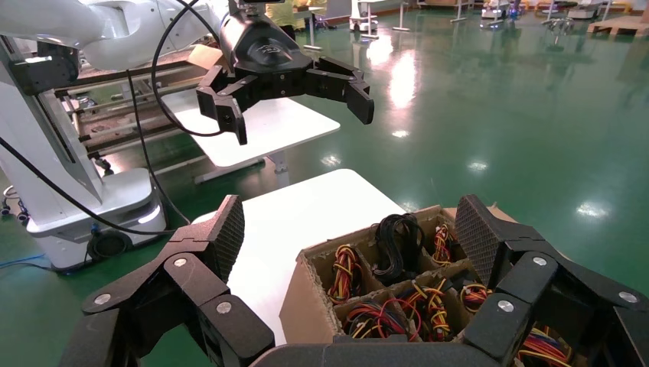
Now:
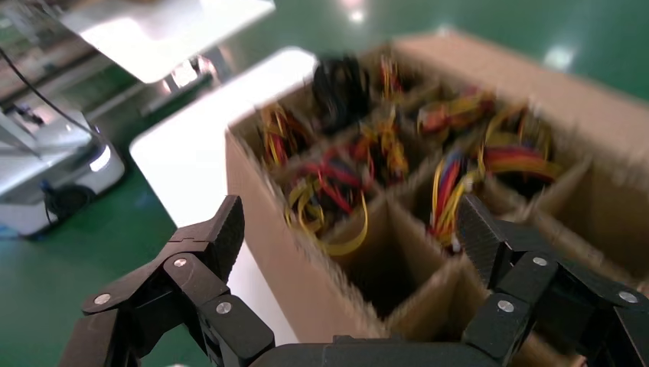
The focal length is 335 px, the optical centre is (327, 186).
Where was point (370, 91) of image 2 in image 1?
[422, 250]
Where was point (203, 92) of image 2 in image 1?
[254, 178]
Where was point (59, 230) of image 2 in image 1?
[87, 271]
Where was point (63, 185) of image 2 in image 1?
[109, 230]
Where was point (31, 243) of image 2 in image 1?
[59, 277]
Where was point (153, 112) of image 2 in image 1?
[204, 181]
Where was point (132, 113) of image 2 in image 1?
[187, 178]
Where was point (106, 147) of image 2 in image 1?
[158, 205]
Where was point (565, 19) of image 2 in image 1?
[598, 187]
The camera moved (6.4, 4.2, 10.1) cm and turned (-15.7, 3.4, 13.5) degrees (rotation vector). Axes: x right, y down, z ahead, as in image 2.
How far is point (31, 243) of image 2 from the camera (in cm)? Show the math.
In image 1: (59, 277)
Lens distortion: small
Without the rotation = (59, 277) rotated by (15.7, -3.4, -13.5) degrees = (61, 247)
Parallax in x = 61 - 31 = 30 px
Pixels from centre = 61 - 327 = -266 px
Depth = (focal length * move right - pixels from centre * move ahead) / parallax = (335 * 6.4 - (-266) * 10.1) / 30 = (2144 - (-2686.6)) / 30 = 4830.6 / 30 = 161.0 cm
